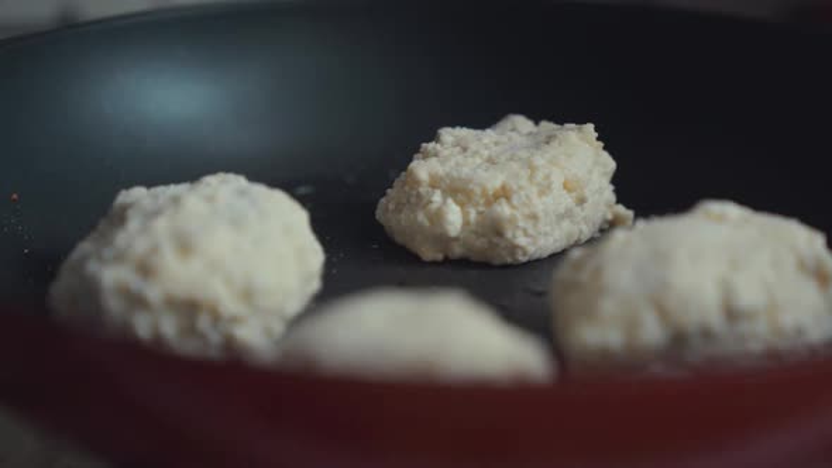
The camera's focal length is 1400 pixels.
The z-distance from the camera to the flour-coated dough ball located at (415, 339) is 318mm.
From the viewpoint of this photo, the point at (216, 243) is 380mm away.
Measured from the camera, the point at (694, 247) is 364mm away.
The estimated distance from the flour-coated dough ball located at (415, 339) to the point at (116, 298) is 99mm.
